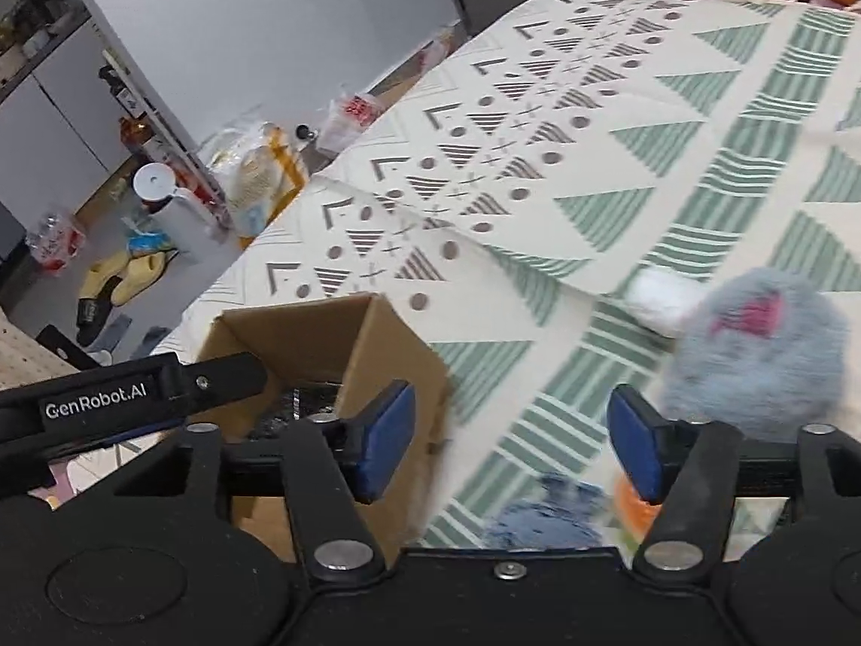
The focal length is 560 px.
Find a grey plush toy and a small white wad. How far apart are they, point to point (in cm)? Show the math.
Grey plush toy: pixel (758, 357), depth ≈ 23.2 cm
Small white wad: pixel (656, 293), depth ≈ 29.9 cm
Offset in the image plane ≈ 4.0 cm
Depth offset = 29.9 - 23.2 = 6.7 cm
Straight-line distance = √(offset in the image plane² + depth offset²) = √(4.0² + 6.7²) = 7.8 cm
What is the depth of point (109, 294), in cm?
150.6
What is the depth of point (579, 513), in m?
0.27
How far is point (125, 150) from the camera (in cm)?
208.1
